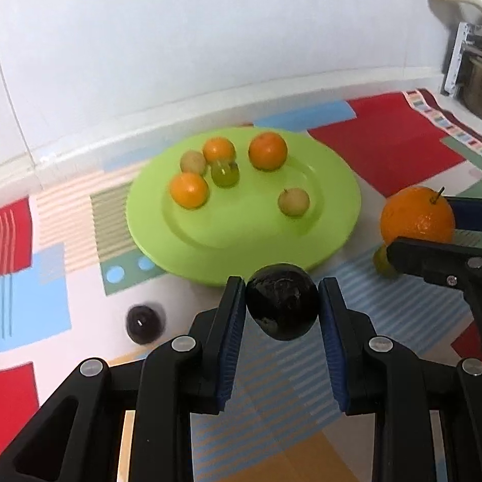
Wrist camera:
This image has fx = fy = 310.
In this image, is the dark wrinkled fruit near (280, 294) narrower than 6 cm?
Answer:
yes
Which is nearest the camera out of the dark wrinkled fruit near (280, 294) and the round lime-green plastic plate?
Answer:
the dark wrinkled fruit
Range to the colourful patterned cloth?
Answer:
approximately 22.3 cm
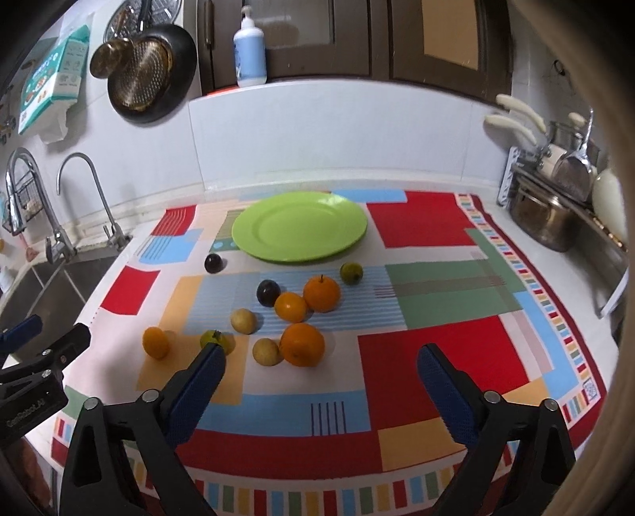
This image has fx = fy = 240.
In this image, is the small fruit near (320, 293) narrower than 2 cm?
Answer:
no
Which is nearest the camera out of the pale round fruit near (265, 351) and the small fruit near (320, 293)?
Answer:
the pale round fruit
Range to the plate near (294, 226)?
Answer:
approximately 39.8 cm
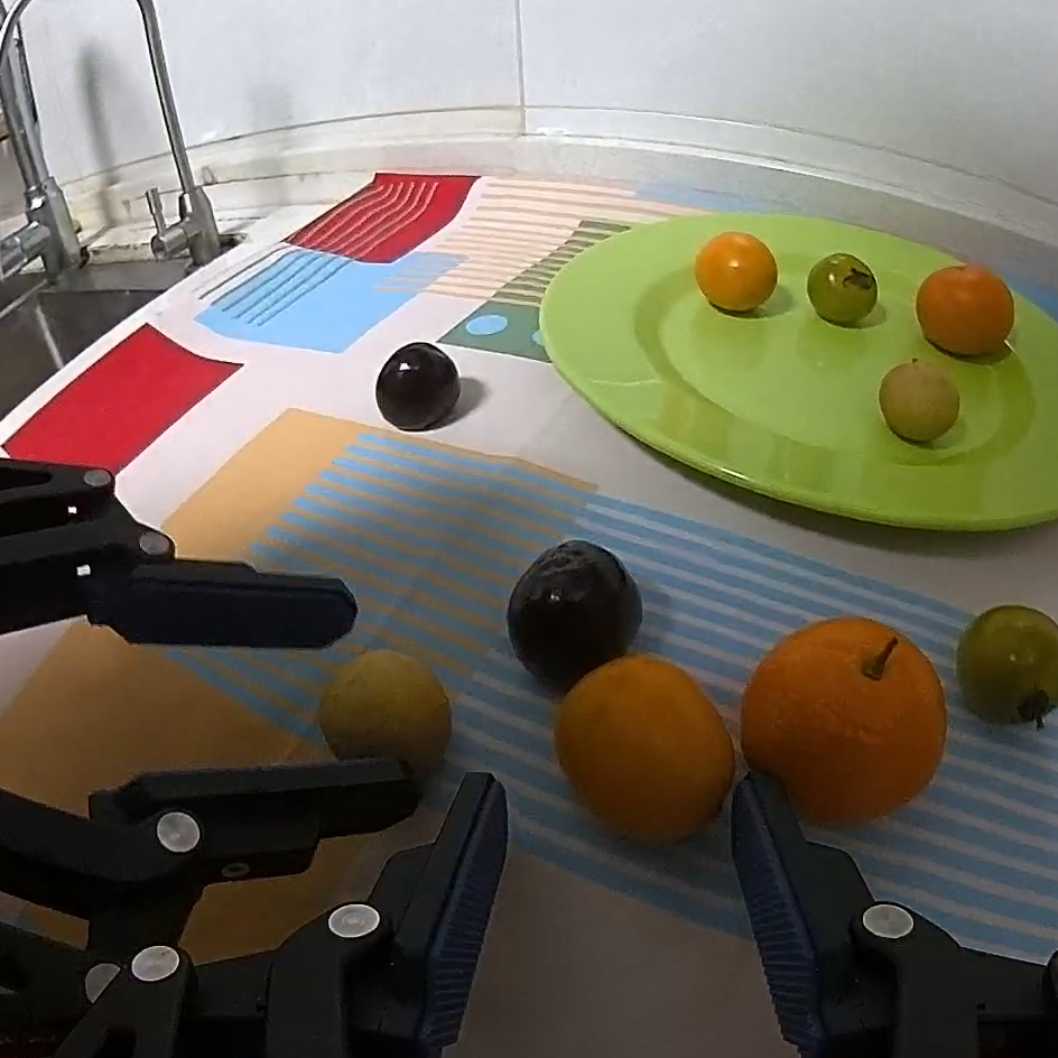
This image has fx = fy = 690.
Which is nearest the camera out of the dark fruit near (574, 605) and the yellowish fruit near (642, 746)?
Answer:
the yellowish fruit
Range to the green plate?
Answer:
approximately 21.4 cm
